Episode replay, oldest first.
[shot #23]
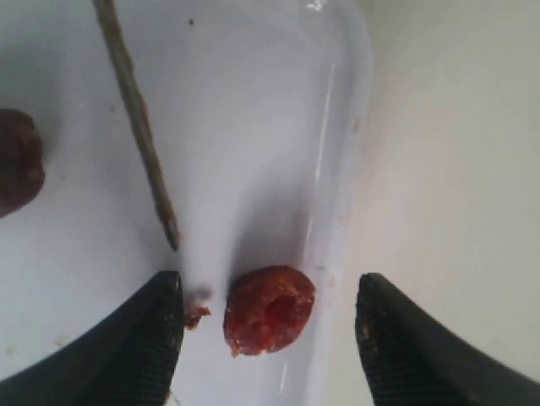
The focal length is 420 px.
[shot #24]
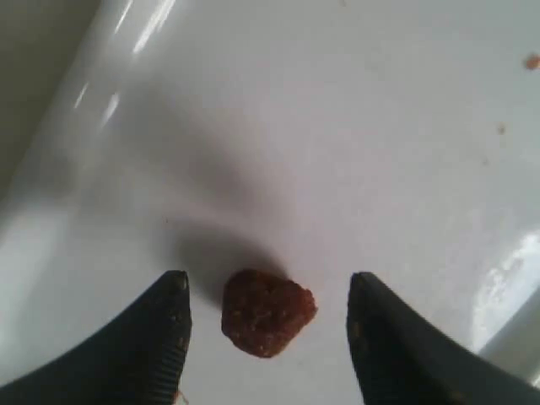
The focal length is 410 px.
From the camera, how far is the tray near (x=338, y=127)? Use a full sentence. Seen from the camera, the tray near (x=338, y=127) lies at a depth of 13.9 cm.
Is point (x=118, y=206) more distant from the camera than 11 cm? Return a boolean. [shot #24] True
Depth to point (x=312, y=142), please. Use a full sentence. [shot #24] The photo places point (x=312, y=142) at a depth of 14.0 cm.
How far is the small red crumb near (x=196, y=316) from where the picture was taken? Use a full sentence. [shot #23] The depth of the small red crumb near (x=196, y=316) is 13.3 cm.
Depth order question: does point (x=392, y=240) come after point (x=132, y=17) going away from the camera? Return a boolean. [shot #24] True
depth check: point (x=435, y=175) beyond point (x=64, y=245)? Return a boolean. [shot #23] True
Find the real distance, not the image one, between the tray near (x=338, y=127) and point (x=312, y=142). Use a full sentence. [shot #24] The segment joining the tray near (x=338, y=127) and point (x=312, y=142) has a length of 1.0 cm.
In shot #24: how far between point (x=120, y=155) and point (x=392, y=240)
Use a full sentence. The 3D distance between point (x=120, y=155) and point (x=392, y=240) comes to 9.9 cm.
